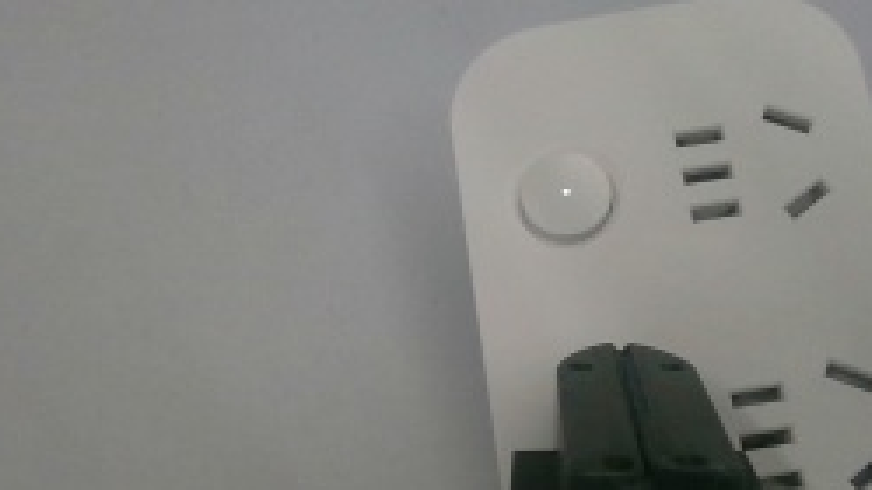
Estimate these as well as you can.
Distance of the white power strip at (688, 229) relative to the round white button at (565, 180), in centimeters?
about 2 centimeters
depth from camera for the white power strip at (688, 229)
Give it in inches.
about 5 inches
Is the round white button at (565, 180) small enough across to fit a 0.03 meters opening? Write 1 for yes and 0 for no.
1
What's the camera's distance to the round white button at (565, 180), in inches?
about 5 inches
